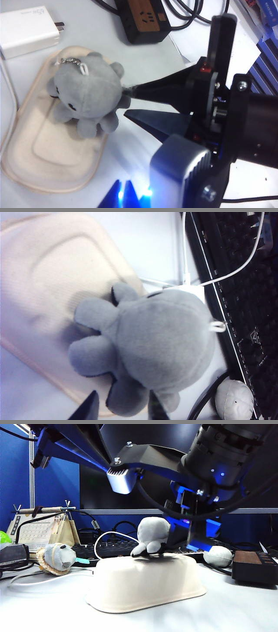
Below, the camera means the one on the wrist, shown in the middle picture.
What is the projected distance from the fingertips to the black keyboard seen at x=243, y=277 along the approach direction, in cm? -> 22 cm.
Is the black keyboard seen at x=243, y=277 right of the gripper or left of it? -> I'm going with right.
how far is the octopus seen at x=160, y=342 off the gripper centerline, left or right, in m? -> 0.02 m right, roughly.
